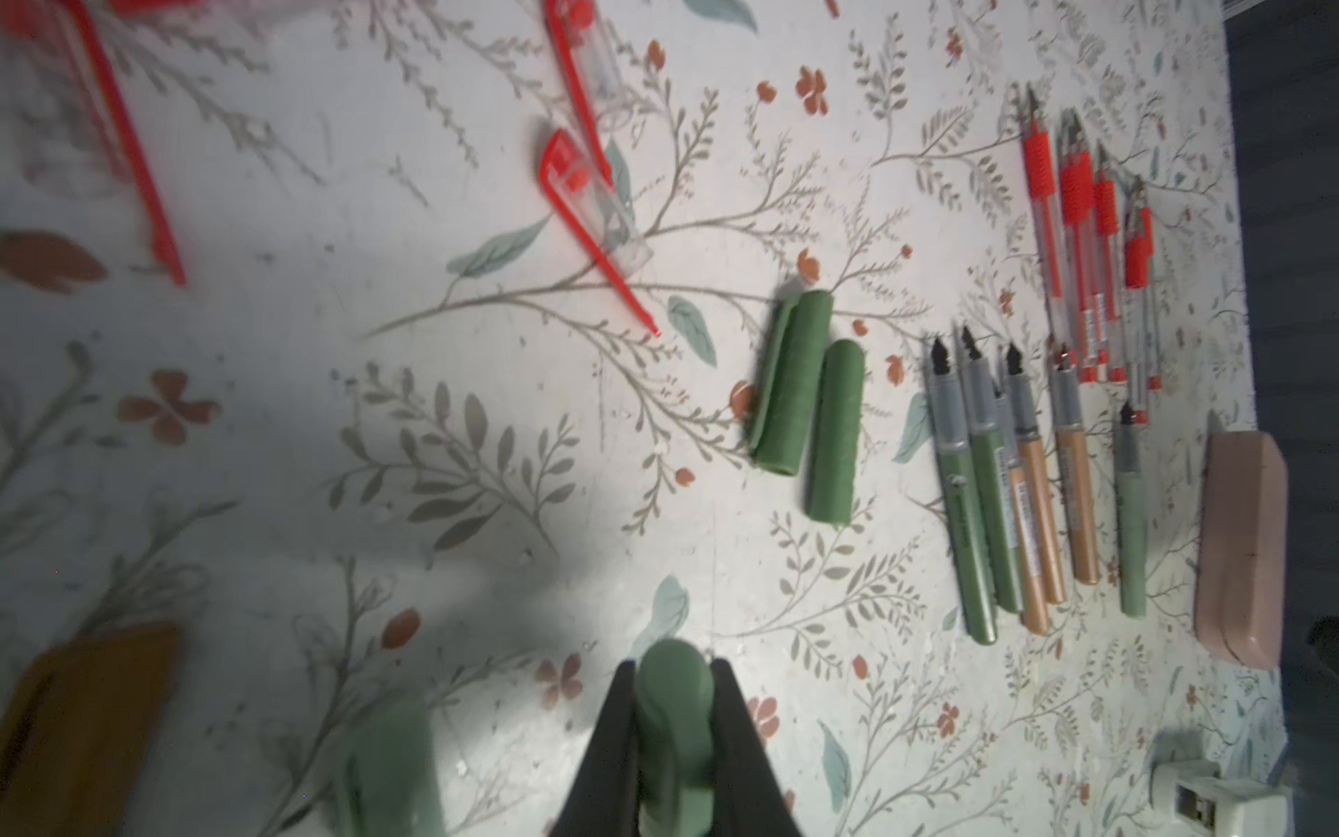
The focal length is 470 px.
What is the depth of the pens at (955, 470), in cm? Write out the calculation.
Actual size ≈ 12.2 cm
Opposite edges: (935, 340), (983, 645)
Apparent size = √((983 − 935)² + (645 − 340)²) = 309 px
Distance = focal length × actual size / apparent size = 470 × 12.2 / 309 = 18.6 cm
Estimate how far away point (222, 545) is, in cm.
8.5
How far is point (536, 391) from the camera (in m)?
0.114
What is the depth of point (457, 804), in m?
0.102
